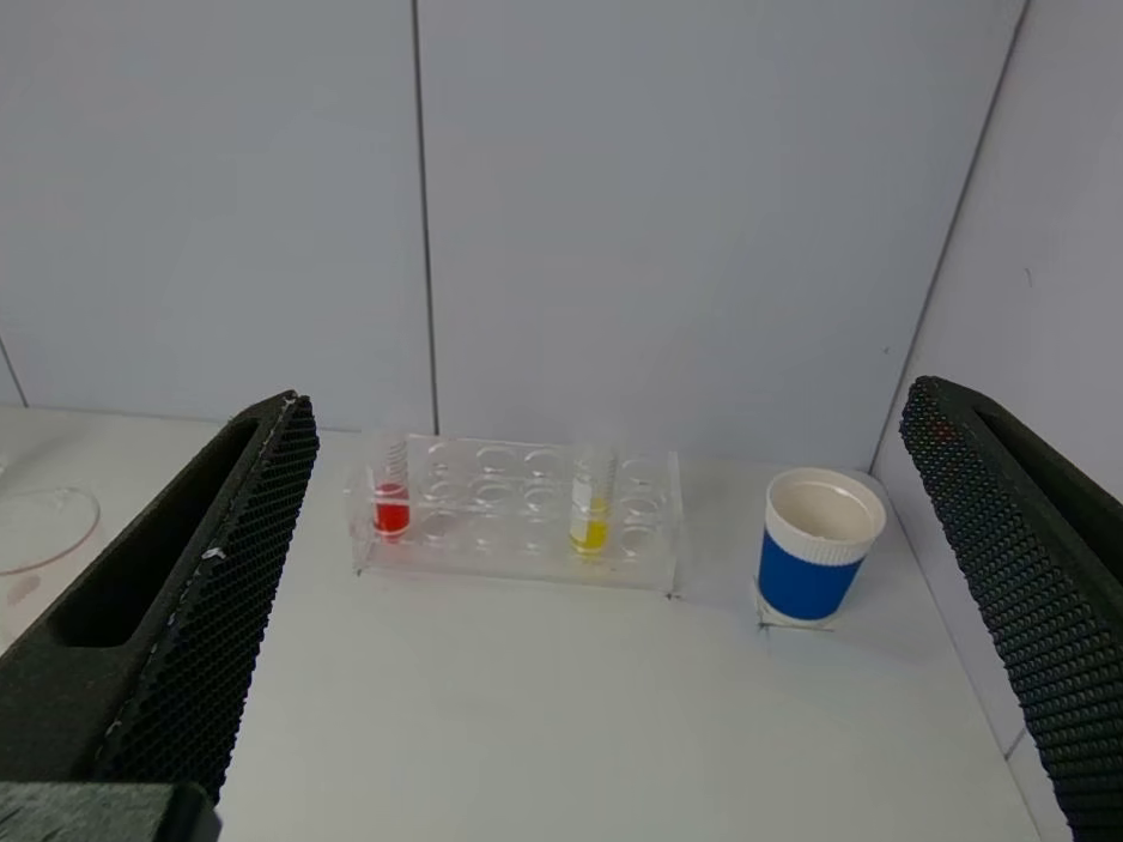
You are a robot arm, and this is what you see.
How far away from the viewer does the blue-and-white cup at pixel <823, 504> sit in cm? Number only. 53.7
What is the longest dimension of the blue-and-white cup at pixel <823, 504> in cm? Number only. 10.6
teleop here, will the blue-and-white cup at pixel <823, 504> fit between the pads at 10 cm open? Yes
